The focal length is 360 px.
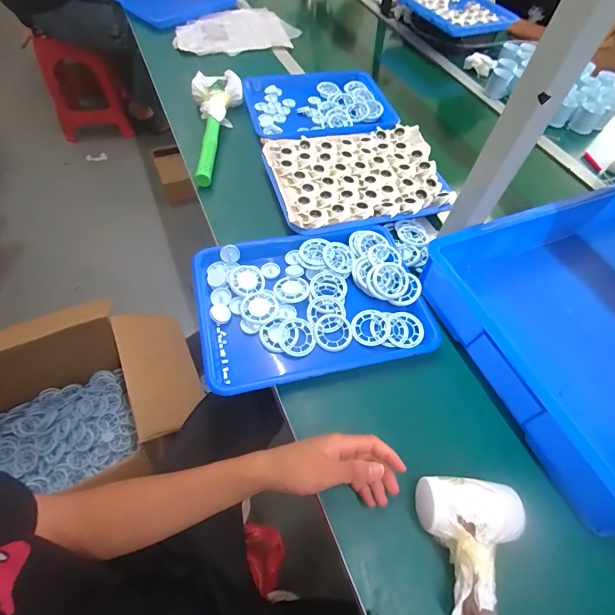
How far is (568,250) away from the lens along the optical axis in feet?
2.215

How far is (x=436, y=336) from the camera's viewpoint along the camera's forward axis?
1.699 feet

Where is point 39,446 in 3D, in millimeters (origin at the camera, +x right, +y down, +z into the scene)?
(-756, 390, 1008)

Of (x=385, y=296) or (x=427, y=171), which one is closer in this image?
(x=385, y=296)

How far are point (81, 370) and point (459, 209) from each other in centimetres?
107.9

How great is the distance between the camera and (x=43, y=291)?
1482mm

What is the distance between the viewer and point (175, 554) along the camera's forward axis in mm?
484

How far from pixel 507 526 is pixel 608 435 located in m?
0.226

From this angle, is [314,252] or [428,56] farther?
[428,56]

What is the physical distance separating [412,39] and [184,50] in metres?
0.752

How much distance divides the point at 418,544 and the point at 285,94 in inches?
37.14

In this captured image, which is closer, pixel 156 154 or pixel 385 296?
pixel 385 296

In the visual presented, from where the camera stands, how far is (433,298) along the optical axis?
0.564 metres

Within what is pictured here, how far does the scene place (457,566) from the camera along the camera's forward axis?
368mm

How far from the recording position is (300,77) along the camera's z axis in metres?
0.917

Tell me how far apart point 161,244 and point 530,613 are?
165.1 cm

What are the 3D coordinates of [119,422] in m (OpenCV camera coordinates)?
(-0.549, 0.337, 1.048)

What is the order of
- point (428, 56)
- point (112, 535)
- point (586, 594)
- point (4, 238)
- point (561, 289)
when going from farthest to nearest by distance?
1. point (4, 238)
2. point (428, 56)
3. point (561, 289)
4. point (586, 594)
5. point (112, 535)

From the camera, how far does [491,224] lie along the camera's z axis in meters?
0.558

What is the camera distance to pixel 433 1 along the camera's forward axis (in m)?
1.128

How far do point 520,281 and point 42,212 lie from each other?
1.857 metres

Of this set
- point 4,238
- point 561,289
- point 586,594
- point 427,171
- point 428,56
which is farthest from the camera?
point 4,238

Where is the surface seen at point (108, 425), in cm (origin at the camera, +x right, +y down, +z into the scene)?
(-57.9, 34.2, 103.9)
